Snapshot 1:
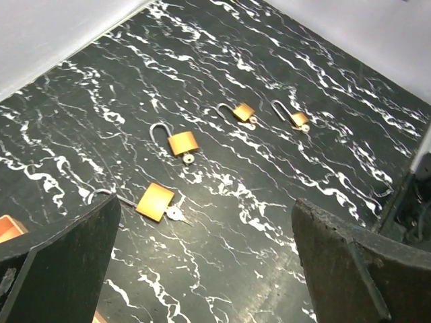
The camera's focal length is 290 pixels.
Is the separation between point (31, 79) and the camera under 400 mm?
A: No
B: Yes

A

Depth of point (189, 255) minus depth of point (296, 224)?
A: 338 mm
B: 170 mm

A

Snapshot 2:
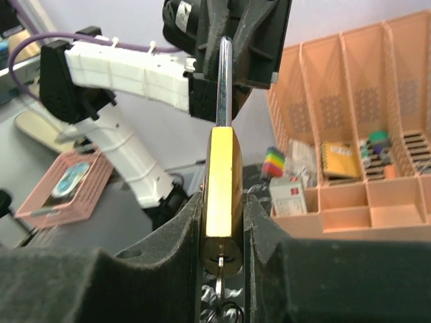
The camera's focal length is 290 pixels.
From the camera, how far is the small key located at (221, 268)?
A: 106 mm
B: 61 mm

A

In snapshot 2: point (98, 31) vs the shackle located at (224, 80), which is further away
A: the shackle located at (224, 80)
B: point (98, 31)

B

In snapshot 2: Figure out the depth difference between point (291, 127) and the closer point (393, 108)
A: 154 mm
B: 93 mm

A

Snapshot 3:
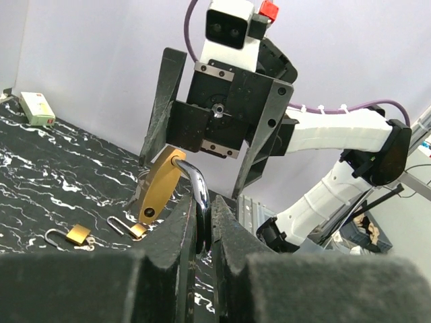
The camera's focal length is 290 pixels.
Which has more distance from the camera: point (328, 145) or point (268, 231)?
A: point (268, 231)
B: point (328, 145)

A

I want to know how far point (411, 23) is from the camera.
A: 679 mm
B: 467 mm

A

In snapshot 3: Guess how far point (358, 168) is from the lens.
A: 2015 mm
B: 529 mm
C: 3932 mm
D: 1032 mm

B

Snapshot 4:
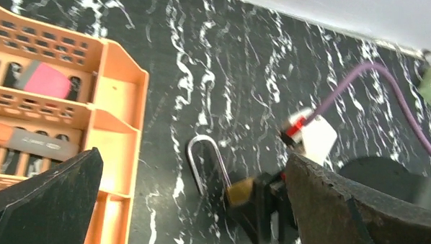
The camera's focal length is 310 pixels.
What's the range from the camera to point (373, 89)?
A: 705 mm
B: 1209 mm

A

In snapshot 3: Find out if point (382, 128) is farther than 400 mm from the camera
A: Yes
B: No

A

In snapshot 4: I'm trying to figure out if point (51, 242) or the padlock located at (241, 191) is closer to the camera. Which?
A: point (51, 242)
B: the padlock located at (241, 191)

A

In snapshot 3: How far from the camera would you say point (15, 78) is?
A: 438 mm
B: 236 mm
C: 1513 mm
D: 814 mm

D

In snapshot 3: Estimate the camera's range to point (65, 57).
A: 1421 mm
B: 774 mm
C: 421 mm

B

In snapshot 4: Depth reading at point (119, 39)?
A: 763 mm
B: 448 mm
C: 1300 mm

B

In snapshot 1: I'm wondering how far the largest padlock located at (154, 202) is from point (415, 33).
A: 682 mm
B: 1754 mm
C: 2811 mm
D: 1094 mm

A

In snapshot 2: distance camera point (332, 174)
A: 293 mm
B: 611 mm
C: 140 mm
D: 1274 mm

B

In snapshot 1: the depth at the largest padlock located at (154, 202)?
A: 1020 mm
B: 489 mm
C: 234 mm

B

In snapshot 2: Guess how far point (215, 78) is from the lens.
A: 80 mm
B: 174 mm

B

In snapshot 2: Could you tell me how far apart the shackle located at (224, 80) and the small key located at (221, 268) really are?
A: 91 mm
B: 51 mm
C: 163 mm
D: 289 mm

A

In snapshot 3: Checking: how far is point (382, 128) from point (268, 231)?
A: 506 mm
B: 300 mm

B

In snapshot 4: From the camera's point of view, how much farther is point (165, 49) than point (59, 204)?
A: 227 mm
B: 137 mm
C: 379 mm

C

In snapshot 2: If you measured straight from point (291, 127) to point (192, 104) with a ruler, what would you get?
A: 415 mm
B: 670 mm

A

